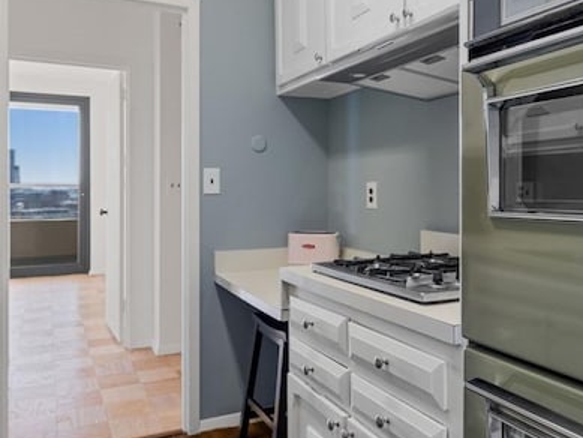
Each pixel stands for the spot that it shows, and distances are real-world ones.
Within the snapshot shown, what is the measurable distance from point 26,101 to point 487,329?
6.63 metres

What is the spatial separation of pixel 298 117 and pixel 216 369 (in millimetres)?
1258

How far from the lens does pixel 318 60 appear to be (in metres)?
2.15

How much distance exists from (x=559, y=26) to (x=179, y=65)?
124 inches

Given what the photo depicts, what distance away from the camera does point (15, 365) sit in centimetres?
366

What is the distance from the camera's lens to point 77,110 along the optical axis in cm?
679

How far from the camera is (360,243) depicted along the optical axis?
2563 millimetres

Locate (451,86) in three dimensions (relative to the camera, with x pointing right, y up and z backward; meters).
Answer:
(0.57, 0.47, -1.92)

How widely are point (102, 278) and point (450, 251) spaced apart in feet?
18.7

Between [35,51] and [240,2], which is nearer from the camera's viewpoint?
[240,2]

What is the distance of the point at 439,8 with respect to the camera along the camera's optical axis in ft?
4.75

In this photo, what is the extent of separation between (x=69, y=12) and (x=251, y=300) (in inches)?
110

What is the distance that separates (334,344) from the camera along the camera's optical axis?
1.57 m

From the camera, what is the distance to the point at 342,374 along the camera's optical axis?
5.02ft

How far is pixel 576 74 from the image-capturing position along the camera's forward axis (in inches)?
31.6

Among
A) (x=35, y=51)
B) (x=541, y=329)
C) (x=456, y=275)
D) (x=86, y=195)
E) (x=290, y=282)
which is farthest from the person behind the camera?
(x=86, y=195)

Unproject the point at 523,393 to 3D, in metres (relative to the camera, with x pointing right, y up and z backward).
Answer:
(0.39, -0.29, -0.93)

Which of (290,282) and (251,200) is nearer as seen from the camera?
(290,282)

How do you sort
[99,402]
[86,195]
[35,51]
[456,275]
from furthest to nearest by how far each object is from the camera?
[86,195] > [35,51] > [99,402] > [456,275]

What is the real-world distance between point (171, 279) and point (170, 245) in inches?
9.1

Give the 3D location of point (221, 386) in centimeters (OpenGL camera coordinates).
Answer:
(-32, -77, -263)

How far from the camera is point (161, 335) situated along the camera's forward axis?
3.80m
